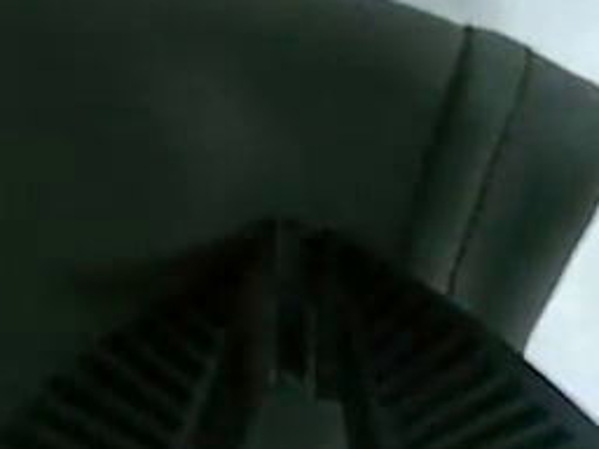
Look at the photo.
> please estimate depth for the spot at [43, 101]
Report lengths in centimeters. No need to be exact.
13
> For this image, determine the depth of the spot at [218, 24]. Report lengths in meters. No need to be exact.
0.12
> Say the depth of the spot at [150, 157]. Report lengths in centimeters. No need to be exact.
13
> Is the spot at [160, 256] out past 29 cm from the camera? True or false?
false
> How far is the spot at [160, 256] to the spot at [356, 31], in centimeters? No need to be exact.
4
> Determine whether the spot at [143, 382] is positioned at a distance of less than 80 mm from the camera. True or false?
false
